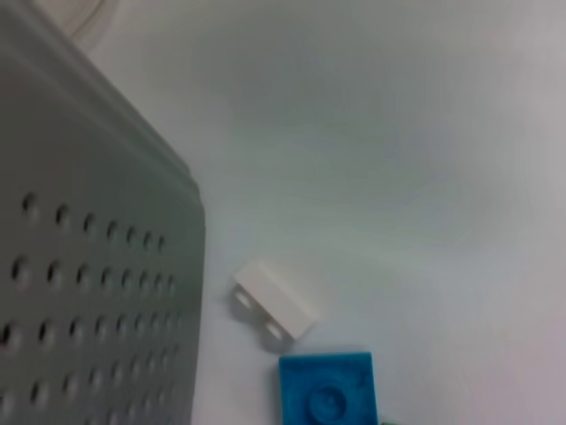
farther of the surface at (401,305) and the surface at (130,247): the surface at (401,305)
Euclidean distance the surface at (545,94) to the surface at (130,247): 0.16 m
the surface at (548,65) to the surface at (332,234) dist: 0.10 m
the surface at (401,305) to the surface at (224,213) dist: 0.07 m
